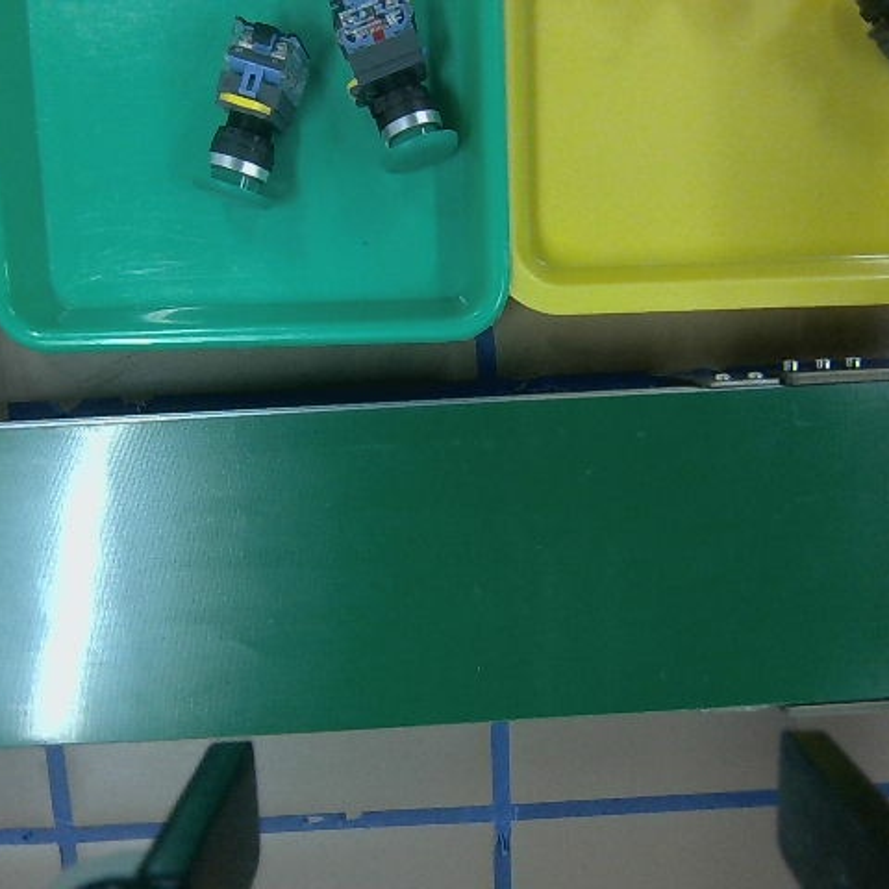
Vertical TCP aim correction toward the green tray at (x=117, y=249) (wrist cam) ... up
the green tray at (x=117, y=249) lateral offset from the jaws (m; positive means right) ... -0.178
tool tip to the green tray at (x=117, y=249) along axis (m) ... 0.285
